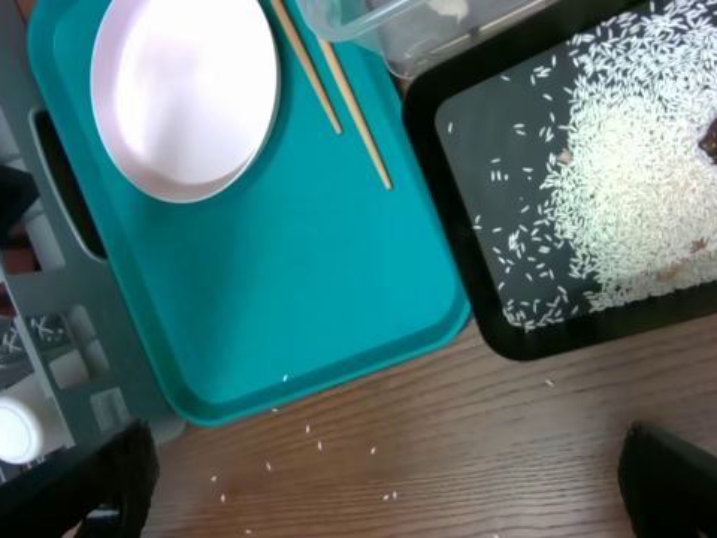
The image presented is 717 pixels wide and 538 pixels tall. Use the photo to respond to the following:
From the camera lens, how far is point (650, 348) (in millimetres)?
292

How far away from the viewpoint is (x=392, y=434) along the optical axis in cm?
37.6

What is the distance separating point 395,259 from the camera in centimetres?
35.3

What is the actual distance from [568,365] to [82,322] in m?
0.395

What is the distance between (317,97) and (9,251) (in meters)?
0.273

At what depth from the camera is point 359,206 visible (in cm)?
36.0

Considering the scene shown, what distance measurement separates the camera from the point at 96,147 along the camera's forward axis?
458 millimetres

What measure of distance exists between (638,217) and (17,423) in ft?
1.534

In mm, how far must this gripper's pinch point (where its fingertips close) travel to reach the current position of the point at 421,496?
314

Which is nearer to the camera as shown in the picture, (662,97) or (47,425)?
(662,97)

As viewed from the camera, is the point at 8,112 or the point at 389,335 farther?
the point at 8,112

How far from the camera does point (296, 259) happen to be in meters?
0.388

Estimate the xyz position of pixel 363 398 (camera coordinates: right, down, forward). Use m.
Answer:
(0.005, 0.101, 0.381)

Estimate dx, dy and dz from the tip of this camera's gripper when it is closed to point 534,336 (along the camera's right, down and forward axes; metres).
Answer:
(0.112, 0.011, 0.222)

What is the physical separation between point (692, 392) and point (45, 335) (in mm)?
473

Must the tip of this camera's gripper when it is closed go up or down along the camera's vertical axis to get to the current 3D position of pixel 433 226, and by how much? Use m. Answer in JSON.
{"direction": "up", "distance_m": 0.064}

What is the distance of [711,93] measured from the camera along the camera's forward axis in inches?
10.20

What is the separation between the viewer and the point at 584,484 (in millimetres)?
320

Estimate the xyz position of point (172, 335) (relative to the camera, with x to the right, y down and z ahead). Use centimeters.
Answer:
(-16.9, 6.1, 45.2)

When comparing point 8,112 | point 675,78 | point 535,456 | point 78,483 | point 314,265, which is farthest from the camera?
point 8,112

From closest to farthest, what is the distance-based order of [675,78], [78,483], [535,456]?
[78,483] → [675,78] → [535,456]

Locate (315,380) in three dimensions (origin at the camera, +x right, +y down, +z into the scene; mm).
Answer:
(-33, 89, 391)

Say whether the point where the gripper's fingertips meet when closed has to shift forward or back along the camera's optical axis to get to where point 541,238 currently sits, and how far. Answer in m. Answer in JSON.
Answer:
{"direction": "forward", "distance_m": 0.214}

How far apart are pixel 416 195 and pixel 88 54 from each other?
0.332 metres

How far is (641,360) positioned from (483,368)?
101 mm

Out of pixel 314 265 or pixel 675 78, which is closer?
pixel 675 78

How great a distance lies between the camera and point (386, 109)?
0.335 m
